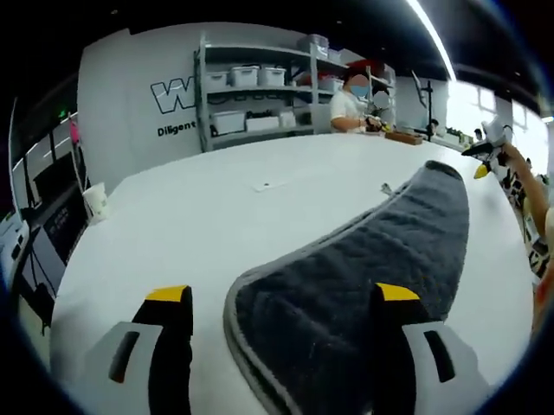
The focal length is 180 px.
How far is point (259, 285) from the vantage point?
0.159m

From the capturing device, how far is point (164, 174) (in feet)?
1.898

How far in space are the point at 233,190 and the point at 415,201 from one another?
1.217 feet

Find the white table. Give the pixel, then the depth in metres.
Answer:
[190,225], 0.272 metres

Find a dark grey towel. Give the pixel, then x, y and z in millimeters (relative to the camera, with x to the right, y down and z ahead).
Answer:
(363, 277), at (81, 68, 156)

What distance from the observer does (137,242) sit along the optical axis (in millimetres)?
231

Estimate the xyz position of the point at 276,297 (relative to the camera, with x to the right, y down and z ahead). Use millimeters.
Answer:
(-3, 79, 147)

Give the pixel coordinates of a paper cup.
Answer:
(93, 203)

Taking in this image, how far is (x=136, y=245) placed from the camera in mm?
223

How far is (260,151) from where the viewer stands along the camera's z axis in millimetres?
716

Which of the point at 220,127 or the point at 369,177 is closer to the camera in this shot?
the point at 369,177

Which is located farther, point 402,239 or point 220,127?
point 220,127

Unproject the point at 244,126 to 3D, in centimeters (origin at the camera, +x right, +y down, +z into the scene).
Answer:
(-45.7, -103.1, 215.6)

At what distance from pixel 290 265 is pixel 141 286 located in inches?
7.16

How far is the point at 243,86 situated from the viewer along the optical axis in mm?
1674

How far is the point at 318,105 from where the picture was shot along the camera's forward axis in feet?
5.047

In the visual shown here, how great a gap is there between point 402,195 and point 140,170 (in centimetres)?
259.4

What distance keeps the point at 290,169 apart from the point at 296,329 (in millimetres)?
412

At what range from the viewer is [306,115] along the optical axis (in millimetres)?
2807

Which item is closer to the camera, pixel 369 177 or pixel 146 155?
pixel 369 177
